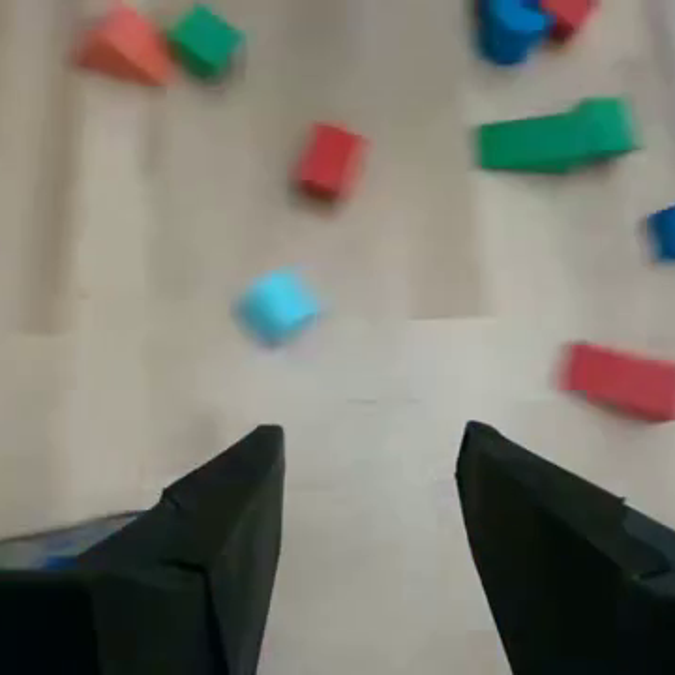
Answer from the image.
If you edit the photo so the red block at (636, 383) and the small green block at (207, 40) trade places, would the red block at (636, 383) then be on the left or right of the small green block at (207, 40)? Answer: Left
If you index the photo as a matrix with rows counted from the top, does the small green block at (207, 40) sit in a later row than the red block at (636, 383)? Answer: No
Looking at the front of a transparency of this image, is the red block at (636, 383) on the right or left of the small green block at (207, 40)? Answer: Right
